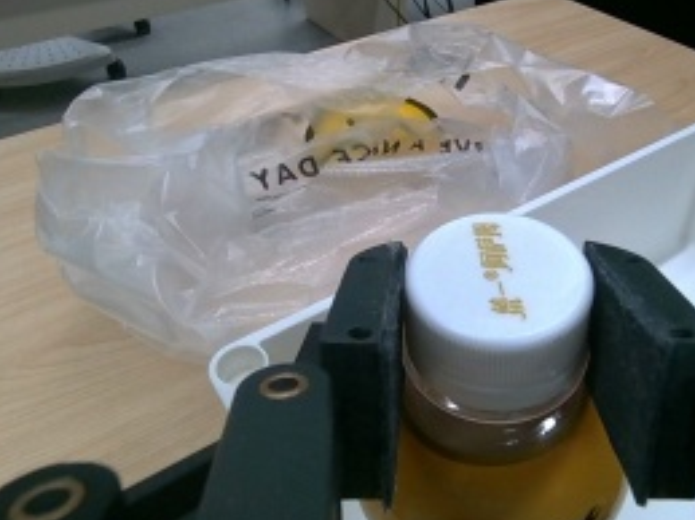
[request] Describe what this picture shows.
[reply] A black gripper holds a white-capped bottle of amber contents beside a white container, with a crumpled clear plastic bag on a wooden table behind it.
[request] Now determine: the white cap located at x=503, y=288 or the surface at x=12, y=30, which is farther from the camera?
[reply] the surface at x=12, y=30
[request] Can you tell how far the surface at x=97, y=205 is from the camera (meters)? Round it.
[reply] 0.26 m
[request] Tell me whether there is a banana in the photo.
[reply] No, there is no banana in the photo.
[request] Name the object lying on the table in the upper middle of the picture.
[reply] It is a clear plastic bag with printing on it.
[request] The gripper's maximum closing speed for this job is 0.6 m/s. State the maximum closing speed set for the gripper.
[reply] 0.6 m/s
